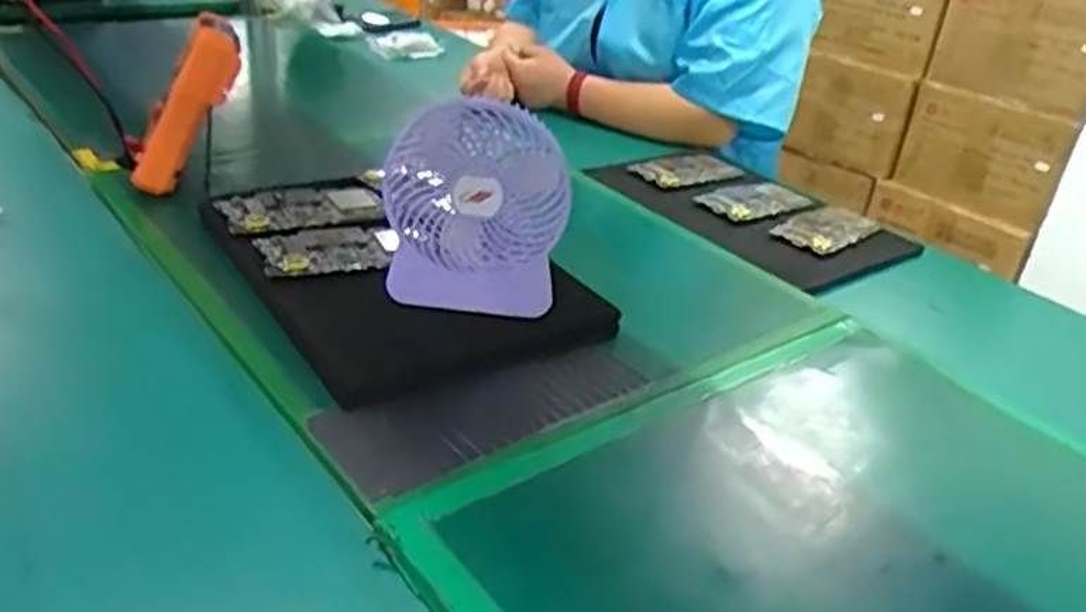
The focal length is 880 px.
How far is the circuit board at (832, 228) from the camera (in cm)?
101.1
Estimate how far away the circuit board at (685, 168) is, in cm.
114.4
